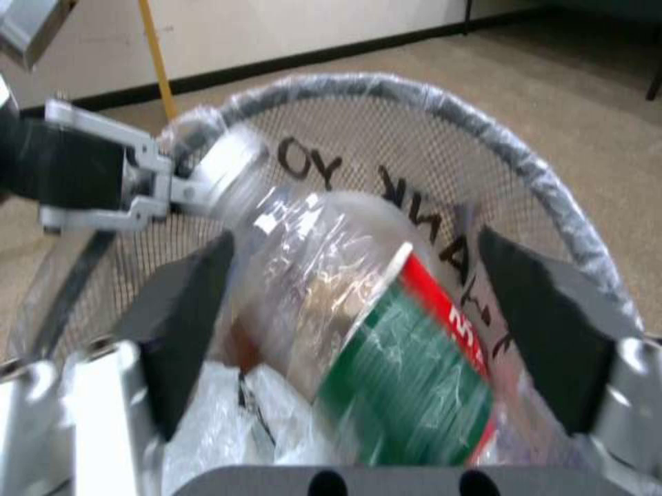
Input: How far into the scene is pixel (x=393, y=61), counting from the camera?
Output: 164.4 cm
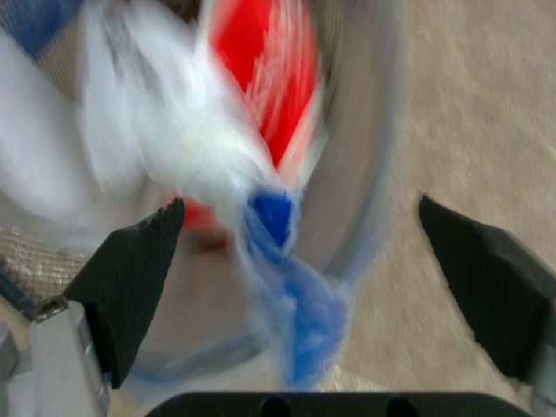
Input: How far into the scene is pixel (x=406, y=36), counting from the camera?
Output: 70.3 cm
